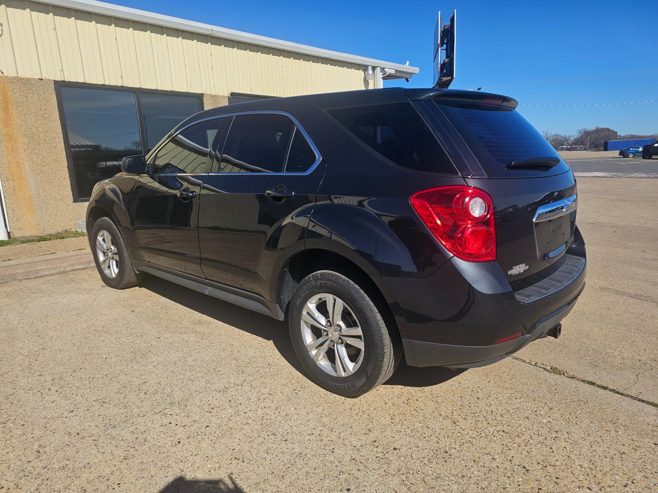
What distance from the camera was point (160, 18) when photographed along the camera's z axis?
7805mm

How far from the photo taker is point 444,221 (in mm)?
2201

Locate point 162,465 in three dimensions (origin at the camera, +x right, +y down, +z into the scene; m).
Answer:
(-0.81, 1.07, 2.16)

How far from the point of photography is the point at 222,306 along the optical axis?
4.33 metres

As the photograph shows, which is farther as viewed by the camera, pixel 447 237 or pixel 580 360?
pixel 580 360

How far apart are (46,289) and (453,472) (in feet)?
15.6

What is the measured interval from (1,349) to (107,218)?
1691 millimetres

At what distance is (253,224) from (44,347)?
78.6 inches

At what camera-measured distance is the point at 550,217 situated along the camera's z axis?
101 inches

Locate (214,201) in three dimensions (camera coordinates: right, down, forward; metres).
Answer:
(-0.85, -0.33, 3.31)

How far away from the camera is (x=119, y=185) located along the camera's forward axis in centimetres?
444

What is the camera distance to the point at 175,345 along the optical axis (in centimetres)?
348

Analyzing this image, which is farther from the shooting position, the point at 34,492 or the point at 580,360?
the point at 580,360

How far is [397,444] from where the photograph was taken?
2307 mm

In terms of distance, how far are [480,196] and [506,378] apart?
138 centimetres

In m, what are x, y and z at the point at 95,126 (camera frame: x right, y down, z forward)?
(-4.09, -2.11, 7.76)

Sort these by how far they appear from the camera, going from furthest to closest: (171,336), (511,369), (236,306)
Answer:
(236,306)
(171,336)
(511,369)

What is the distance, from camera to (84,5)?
6.98 meters

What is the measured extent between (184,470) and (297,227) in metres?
1.42

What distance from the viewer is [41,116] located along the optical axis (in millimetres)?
7070

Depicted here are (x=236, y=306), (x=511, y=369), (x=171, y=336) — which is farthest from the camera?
(x=236, y=306)

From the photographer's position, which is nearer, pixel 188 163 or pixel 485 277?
pixel 485 277

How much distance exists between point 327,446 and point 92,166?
7331mm
